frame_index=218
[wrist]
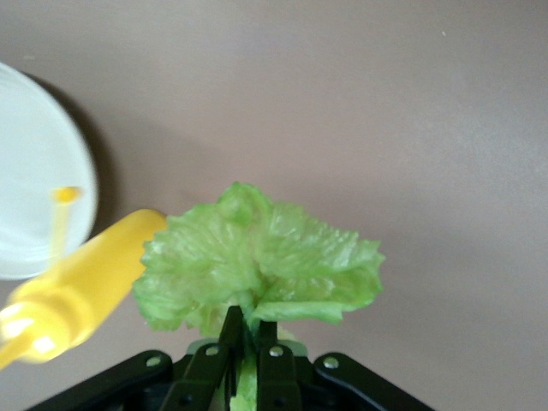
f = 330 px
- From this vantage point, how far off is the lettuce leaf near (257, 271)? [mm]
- 139 mm
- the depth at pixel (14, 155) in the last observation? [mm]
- 288 mm
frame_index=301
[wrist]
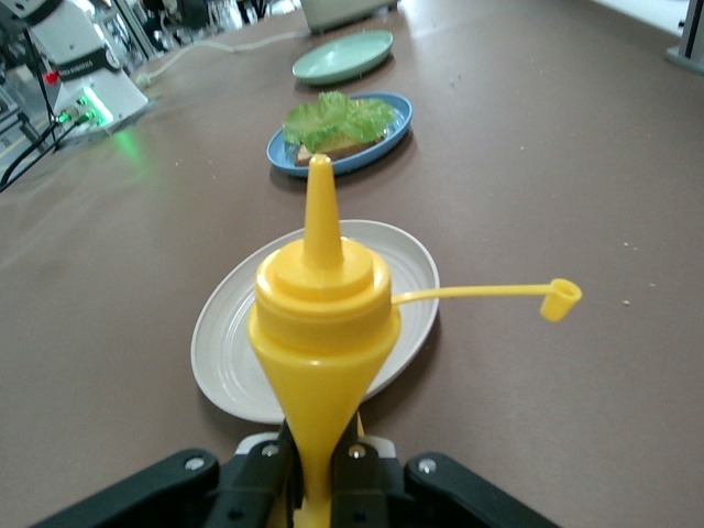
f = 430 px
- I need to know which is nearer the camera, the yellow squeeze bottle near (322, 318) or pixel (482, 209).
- The yellow squeeze bottle near (322, 318)
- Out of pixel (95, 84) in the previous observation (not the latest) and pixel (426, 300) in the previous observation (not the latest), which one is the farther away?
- Pixel (426, 300) in the previous observation (not the latest)
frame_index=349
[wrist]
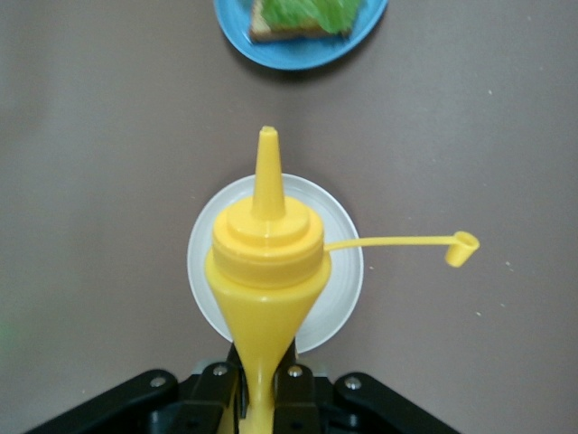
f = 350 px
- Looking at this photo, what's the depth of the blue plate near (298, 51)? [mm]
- 368 mm
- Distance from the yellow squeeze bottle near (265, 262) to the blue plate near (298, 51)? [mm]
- 319 mm
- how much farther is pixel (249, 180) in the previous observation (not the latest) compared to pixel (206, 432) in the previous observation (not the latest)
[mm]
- 276 mm
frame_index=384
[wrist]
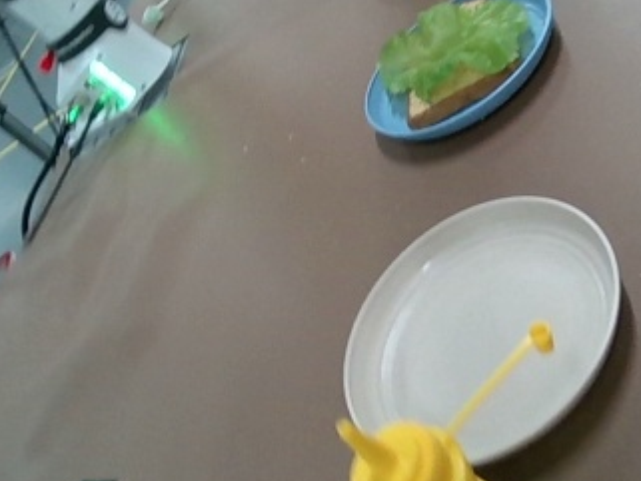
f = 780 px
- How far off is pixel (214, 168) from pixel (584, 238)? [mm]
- 546 mm
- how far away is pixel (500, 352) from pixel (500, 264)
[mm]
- 70 mm
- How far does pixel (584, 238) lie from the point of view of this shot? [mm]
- 476 mm
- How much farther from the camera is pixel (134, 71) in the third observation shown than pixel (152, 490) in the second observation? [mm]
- 326 mm
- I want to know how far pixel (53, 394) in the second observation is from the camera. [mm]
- 367 mm
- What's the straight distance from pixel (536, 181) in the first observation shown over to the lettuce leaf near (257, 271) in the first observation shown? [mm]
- 270 mm
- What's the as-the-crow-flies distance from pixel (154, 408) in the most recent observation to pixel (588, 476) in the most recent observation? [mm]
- 412 mm
